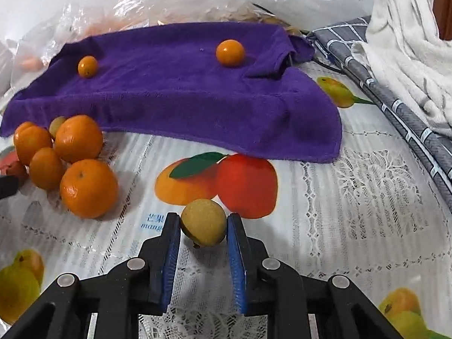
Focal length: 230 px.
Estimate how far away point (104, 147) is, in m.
0.19
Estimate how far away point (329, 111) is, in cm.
15.0
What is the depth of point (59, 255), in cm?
12.5
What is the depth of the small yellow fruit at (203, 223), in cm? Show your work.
Actual span ≈ 2.4 cm
Endpoints: (203, 199), (203, 247)
Span in the image = 247 - 199 = 48 px
Depth = focal length · actual span / span in the image = 230 · 2.4 / 48 = 11.5 cm
